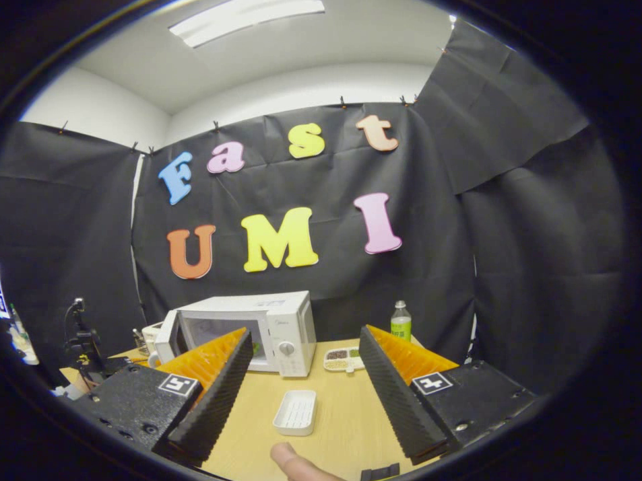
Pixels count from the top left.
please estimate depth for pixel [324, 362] Close to 22.6 inches.
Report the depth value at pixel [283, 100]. The depth is 52.6 inches.
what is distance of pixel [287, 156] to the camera The depth is 39.6 inches.
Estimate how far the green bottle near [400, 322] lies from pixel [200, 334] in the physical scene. My estimate is 27.3 inches.
